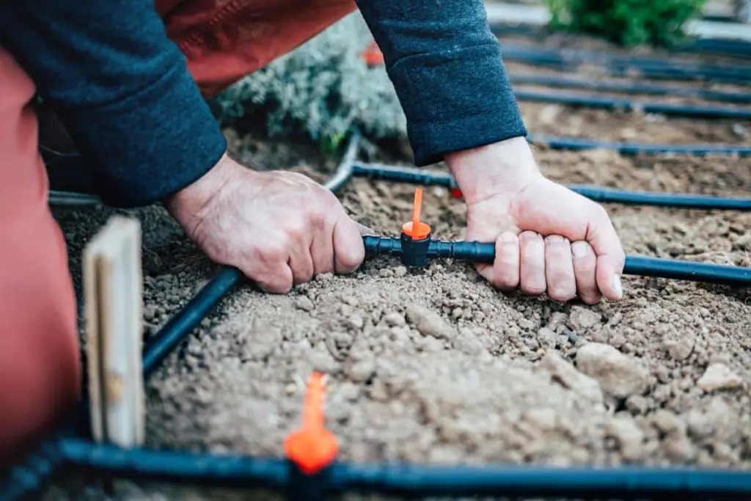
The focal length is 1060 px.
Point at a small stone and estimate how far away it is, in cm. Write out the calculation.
Location: (613, 370)
Endpoints: (578, 350), (646, 388)
Apparent span = √((646 - 578)² + (388 - 350)²) = 78 px
Actual span ≈ 5.2 cm
Depth = focal length · actual span / apparent span = 1060 · 5.2 / 78 = 70.7 cm
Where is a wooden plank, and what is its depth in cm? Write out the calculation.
Location: (116, 334)
Endpoints: (114, 218), (120, 446)
Apparent span = √((120 - 114)² + (446 - 218)²) = 228 px
Actual span ≈ 12.4 cm
Depth = focal length · actual span / apparent span = 1060 · 12.4 / 228 = 57.6 cm
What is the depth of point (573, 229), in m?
0.782
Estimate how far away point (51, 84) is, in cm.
68.4
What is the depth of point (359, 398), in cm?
67.5
